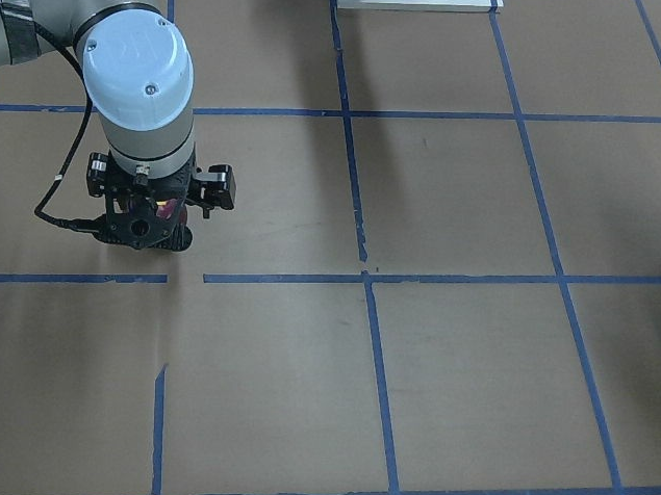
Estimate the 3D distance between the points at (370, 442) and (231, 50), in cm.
54.9
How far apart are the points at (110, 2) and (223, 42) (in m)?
0.501
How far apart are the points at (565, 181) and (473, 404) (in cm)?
33.1
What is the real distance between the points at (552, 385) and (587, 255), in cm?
18.1
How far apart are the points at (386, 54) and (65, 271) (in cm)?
54.1
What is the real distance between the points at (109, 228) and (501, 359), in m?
0.488
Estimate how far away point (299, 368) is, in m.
0.805
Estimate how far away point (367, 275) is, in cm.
86.6
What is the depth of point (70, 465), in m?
0.746
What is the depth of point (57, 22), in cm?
55.6
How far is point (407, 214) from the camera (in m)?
0.908
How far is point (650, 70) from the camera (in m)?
1.044
